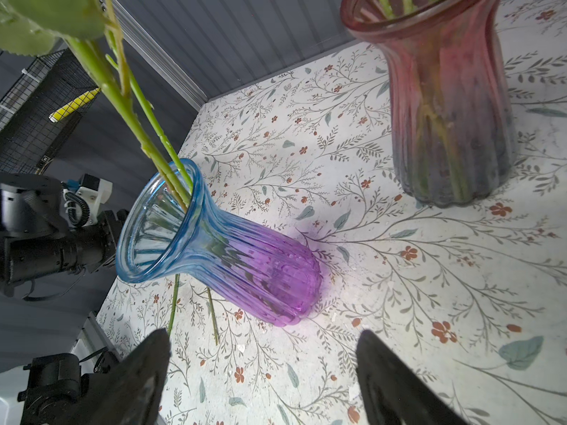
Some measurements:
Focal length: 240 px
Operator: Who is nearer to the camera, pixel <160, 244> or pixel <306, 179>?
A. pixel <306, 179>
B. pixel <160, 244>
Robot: B
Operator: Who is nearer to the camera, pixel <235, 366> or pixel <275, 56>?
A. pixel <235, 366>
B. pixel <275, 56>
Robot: A
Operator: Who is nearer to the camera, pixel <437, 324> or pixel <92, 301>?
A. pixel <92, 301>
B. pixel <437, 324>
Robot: B
